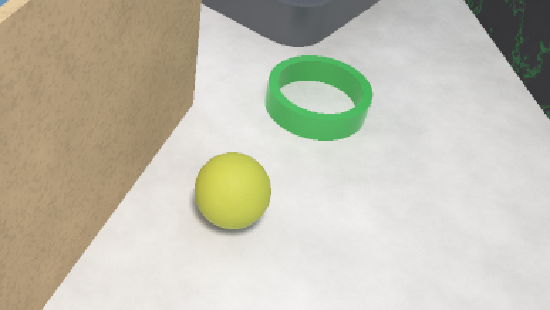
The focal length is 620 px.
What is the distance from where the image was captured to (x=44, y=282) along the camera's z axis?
38.6 cm

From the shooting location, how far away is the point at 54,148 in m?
0.34

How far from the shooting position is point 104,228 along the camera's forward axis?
0.45 m

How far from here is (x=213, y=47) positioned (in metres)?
0.64

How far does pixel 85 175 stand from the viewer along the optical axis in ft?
1.29

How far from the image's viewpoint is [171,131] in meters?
0.53

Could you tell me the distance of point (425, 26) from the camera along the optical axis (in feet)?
2.36
